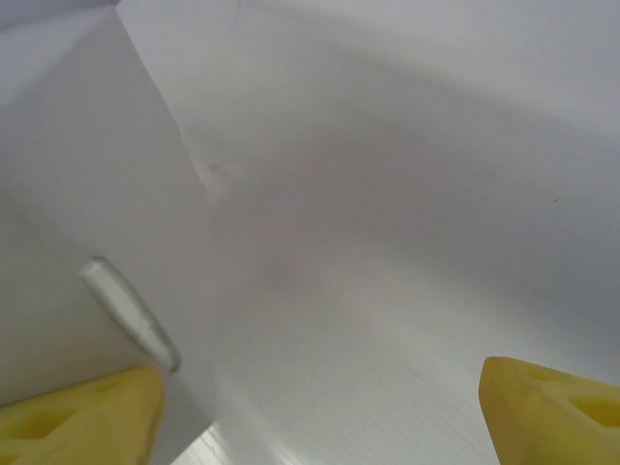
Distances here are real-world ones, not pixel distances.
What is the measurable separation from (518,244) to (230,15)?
39.7 centimetres

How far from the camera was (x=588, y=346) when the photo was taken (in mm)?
210

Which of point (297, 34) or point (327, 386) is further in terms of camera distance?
point (297, 34)

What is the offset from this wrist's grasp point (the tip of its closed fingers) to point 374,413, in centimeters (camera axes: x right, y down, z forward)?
(3.8, 7.8, 14.3)

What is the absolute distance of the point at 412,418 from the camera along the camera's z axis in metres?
0.228

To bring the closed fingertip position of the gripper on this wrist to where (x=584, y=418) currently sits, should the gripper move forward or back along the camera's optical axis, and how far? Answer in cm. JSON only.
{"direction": "back", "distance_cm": 3.1}

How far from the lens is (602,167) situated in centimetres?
24.0

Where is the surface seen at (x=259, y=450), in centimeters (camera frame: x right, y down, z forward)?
(-3.6, 14.7, 25.3)

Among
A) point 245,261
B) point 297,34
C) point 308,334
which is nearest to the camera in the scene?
point 308,334

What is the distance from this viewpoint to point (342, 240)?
285 millimetres

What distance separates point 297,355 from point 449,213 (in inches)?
5.71

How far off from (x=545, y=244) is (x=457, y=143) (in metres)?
0.094

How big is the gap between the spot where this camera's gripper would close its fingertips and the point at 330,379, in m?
0.172

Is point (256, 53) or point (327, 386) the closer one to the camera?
point (327, 386)

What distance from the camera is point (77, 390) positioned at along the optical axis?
7.8 cm

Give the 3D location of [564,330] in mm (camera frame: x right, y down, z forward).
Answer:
(146, 57, 216)

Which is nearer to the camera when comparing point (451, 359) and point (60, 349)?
point (60, 349)

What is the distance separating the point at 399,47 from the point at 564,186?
0.181m

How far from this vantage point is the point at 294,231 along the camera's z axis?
11.93 inches

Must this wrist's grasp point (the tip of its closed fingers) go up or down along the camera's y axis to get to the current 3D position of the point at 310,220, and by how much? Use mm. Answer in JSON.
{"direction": "up", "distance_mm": 45}

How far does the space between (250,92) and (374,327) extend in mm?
259

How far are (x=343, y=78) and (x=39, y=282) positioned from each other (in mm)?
316

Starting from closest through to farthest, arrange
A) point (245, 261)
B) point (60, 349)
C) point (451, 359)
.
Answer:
1. point (60, 349)
2. point (451, 359)
3. point (245, 261)

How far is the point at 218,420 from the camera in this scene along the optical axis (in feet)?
0.885

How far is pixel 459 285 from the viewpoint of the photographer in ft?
0.804

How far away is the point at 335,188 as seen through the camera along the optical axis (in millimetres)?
303

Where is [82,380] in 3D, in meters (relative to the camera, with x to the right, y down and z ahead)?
(-0.051, 0.033, 0.084)
